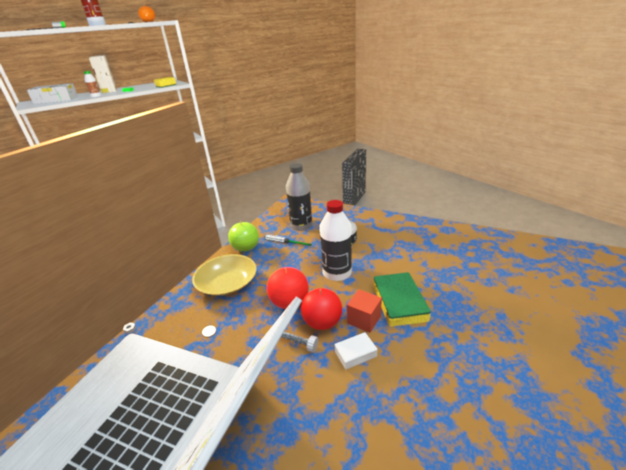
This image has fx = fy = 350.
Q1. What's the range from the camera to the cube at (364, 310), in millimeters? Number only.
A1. 551

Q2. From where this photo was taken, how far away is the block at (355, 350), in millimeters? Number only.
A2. 515

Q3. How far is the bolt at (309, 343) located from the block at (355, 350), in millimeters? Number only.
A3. 71

